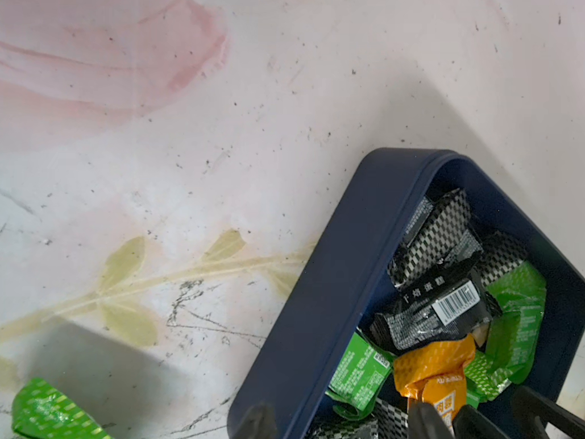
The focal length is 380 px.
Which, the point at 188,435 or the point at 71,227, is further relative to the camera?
the point at 188,435

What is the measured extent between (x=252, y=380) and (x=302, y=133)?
125 millimetres

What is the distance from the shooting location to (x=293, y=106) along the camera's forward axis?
0.201m

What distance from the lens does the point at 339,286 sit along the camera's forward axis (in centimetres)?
18.4

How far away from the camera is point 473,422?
188 mm

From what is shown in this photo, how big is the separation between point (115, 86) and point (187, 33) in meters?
0.038

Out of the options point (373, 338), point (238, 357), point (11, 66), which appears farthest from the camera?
point (373, 338)

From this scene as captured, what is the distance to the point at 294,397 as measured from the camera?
0.564ft

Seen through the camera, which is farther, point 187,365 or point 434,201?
point 434,201

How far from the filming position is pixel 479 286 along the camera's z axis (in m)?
0.224

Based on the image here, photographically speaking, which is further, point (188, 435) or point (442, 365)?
point (442, 365)

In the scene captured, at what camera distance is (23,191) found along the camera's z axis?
165mm

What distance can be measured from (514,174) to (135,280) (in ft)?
0.873

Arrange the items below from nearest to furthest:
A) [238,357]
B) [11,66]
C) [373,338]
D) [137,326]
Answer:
[11,66] < [137,326] < [238,357] < [373,338]

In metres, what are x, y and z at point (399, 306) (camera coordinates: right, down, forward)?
(0.068, 0.050, 0.232)

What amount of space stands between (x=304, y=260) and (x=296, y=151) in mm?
57

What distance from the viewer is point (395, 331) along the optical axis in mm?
231

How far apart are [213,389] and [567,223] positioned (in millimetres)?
317

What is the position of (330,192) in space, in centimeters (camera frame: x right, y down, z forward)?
(2.2, -1.5, 21.7)

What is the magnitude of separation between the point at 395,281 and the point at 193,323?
0.114m

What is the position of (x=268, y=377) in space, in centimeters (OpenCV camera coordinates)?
(-1.1, 7.4, 19.7)

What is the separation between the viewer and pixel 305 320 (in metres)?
0.194

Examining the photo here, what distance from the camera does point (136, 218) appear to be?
0.597ft
